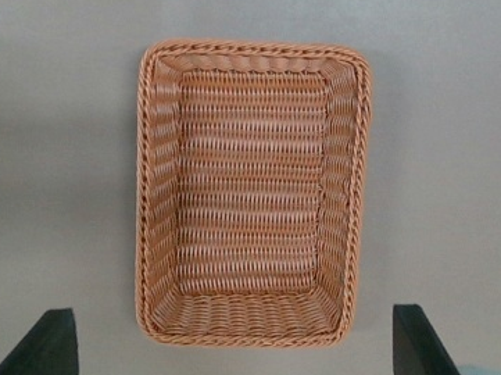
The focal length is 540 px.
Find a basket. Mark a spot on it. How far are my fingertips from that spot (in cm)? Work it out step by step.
Where the fingertips would meet: at (235, 315), depth ≈ 16.4 cm
Basket: at (251, 188), depth ≈ 63.8 cm
Forward = object depth - fingertip depth = 63.8 - 16.4 = 47.4 cm
Right of the fingertips ≈ -1.2 cm
Down from the fingertips ≈ 2.1 cm
Distance = sqrt(forward^2 + right^2 + down^2) = sqrt(47.4^2 + (-1.2)^2 + 2.1^2) = 47.5 cm
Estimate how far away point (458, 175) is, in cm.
64.5
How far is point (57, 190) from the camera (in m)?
0.632
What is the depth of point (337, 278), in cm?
62.2
